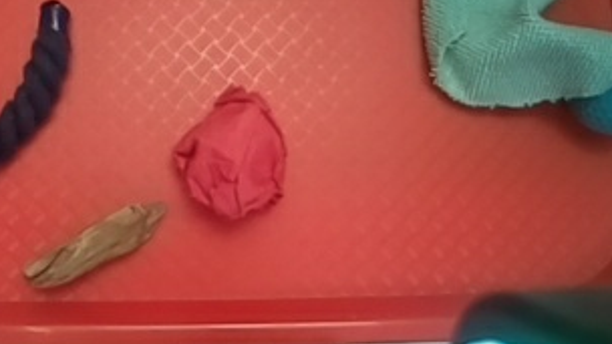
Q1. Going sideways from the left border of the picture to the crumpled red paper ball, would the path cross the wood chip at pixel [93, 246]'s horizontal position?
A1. yes

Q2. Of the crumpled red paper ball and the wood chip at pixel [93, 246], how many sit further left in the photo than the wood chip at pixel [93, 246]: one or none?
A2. none

